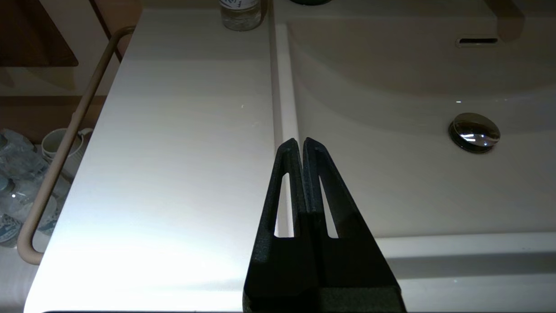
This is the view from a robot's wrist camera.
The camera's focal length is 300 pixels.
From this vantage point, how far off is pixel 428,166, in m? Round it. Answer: 0.42
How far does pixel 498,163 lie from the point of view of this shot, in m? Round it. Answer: 0.42
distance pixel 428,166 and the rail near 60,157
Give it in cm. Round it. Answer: 48
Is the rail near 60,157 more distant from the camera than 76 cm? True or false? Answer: false
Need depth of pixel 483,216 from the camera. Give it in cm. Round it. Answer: 37
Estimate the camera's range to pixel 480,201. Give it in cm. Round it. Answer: 38
